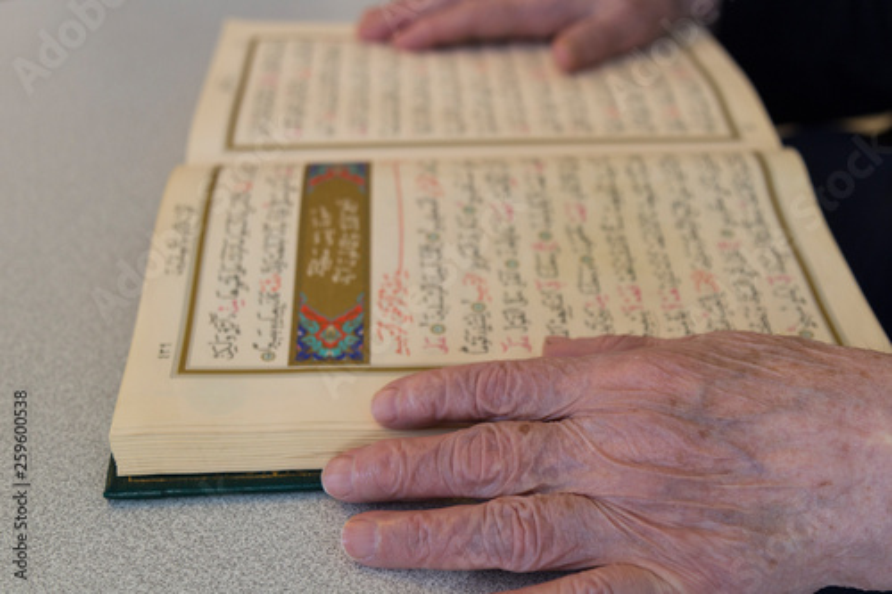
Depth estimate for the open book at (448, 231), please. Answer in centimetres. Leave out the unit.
50.3
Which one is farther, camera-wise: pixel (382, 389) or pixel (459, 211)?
pixel (459, 211)
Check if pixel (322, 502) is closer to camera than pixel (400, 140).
yes
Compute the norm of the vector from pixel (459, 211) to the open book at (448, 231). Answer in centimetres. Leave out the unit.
1.2
